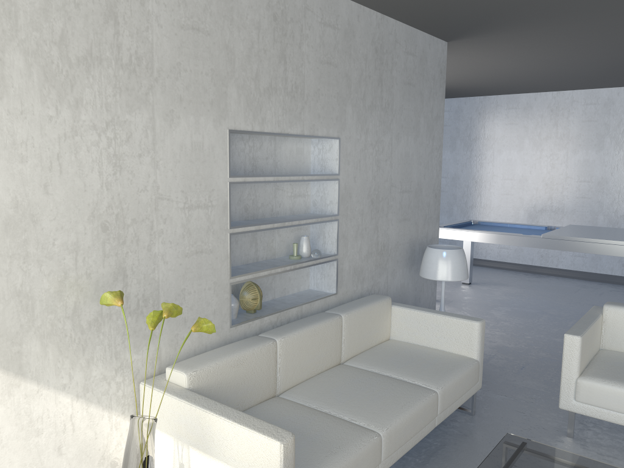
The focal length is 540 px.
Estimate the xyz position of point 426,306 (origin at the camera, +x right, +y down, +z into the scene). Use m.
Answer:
(0.96, 0.61, 4.53)

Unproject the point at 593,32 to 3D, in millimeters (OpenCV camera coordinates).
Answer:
(2087, -1495, 4011)

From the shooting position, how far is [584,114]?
23.1 ft

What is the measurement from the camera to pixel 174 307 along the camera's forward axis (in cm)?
203

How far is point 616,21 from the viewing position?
3.68m

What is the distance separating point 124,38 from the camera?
2120 millimetres

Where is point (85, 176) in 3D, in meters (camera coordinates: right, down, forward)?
(-0.86, -0.22, 2.05)

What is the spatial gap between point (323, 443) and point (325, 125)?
1793mm

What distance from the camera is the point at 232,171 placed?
293 centimetres

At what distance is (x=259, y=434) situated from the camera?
186cm

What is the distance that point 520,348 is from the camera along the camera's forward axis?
452 centimetres

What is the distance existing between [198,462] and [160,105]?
1454 millimetres

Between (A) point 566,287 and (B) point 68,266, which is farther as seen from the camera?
(A) point 566,287

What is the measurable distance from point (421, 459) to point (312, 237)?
4.82 feet

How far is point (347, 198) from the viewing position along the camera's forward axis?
3454mm

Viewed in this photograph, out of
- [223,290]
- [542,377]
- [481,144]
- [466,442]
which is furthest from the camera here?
[481,144]

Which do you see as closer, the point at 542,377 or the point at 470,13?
the point at 470,13

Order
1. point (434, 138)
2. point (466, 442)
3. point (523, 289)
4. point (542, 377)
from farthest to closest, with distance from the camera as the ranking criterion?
point (523, 289), point (434, 138), point (542, 377), point (466, 442)

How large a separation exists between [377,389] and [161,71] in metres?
1.82

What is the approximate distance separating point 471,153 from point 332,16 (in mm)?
5363

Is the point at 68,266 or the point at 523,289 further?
the point at 523,289

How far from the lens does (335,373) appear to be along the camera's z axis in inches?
116

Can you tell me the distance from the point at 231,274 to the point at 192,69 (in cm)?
103
